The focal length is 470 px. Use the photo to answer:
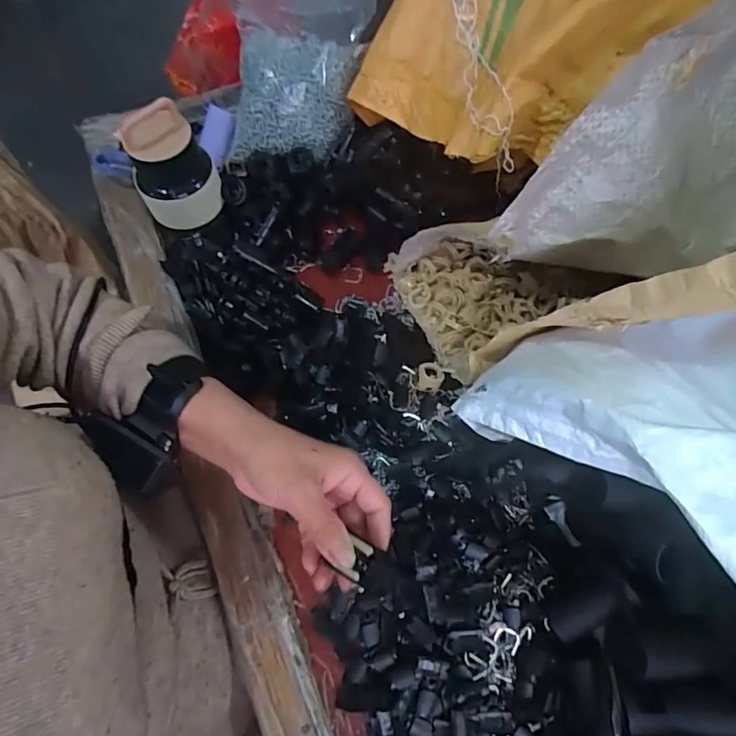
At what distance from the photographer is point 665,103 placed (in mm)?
291

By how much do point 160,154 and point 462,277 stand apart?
0.298 m

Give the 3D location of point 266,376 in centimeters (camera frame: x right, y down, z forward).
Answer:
(-9.6, 0.8, 45.1)

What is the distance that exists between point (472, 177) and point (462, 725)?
19.79 inches

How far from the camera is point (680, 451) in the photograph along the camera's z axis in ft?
0.899

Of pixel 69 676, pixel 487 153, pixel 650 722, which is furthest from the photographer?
pixel 487 153

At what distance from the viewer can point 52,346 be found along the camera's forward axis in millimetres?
311

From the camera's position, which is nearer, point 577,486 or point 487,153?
point 577,486

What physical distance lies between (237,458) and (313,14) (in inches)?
18.10

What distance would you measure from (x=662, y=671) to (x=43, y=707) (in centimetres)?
34.1

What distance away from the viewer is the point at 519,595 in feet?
1.193

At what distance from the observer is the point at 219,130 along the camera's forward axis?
1.728 feet

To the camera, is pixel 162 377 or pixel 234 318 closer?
pixel 162 377

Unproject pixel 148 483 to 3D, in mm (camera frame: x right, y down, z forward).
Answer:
(-141, 74, 303)

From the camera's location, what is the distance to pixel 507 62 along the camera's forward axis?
0.410m

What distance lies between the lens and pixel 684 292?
252 mm

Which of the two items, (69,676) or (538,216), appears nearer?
(69,676)

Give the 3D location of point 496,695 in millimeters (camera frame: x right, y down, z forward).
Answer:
(94, 240, 347)

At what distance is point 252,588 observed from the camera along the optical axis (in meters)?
0.370

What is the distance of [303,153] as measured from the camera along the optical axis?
497 mm

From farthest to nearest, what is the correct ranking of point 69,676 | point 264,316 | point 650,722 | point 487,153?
point 264,316
point 487,153
point 650,722
point 69,676

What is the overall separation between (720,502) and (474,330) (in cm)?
23.6

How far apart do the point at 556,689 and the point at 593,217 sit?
1.112ft
